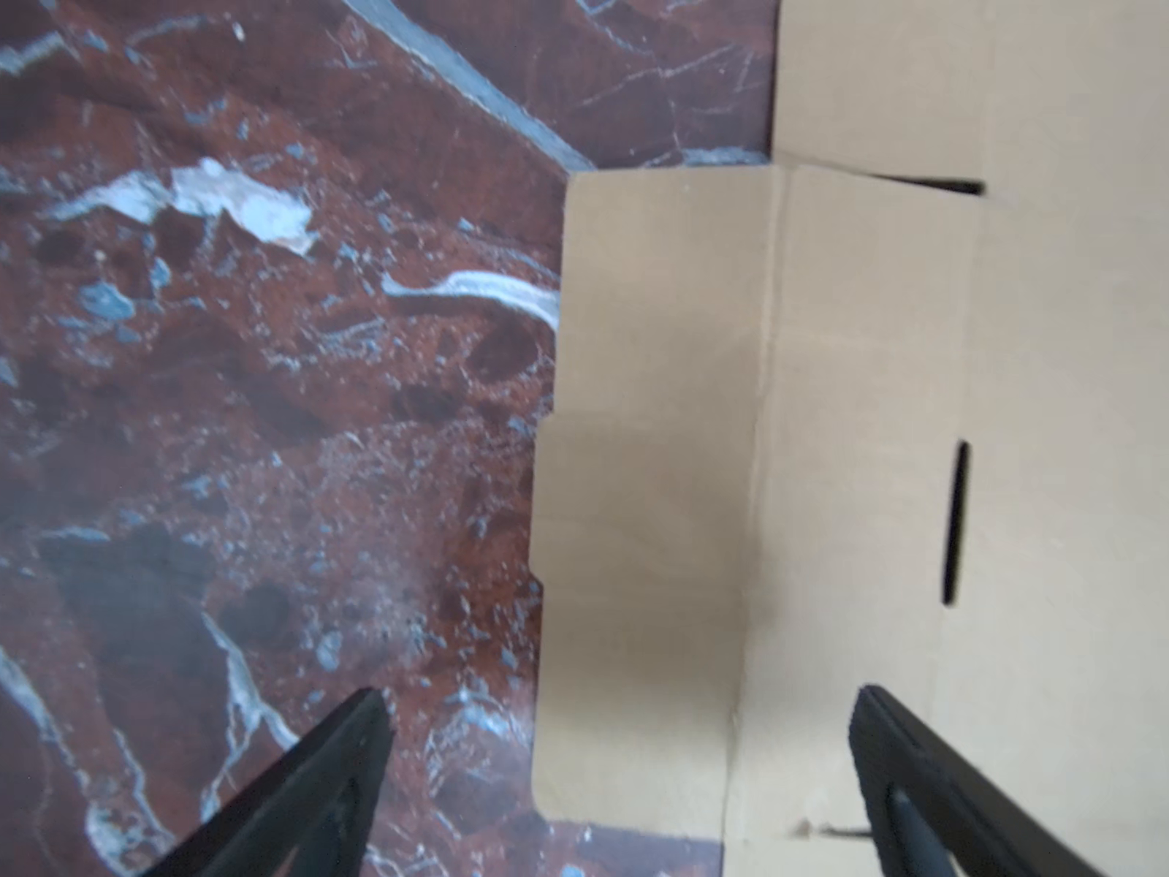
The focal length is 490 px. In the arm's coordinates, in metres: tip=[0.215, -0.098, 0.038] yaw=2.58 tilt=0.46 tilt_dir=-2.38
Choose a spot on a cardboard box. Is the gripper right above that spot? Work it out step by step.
Cardboard box: at (819, 321)
Going straight down, the gripper lands at: (604, 642)
Error right in the picture ≈ 0.056 m
Error up in the picture ≈ 0.076 m
Picture right, in the arm's axes = (cos(yaw), sin(yaw)) = (cos(2.58), sin(2.58)) = (-0.846, 0.533)
Picture up, in the arm's axes = (-sin(yaw), cos(yaw)) = (-0.533, -0.846)
Move = error right * picture right + error up * picture up = 0.056 * (-0.846, 0.533) + 0.076 * (-0.533, -0.846) = (-0.088, -0.034) m
Goal = tip + move = (0.215, -0.098) + (-0.088, -0.034) = (0.127, -0.132) m
Distance to move = sqrt((-0.088)^2 + (-0.034)^2) = 0.094 m
Lined up (within 0.02 m)? 0.094 >= 0.02, so no
